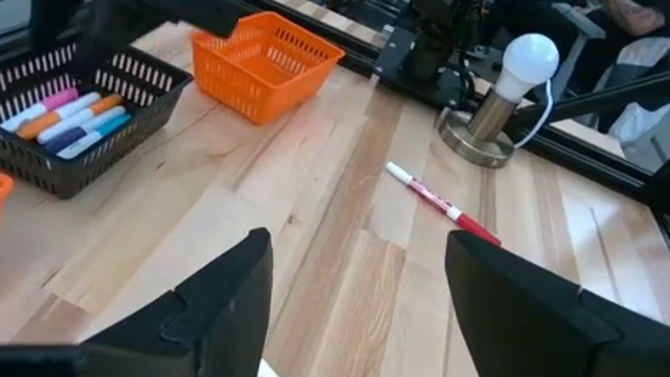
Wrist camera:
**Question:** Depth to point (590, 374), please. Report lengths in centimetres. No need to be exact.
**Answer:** 6 centimeters

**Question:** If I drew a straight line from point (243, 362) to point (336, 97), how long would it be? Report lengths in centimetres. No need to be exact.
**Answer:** 51 centimeters

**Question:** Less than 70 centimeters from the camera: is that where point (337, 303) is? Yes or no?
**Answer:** Yes

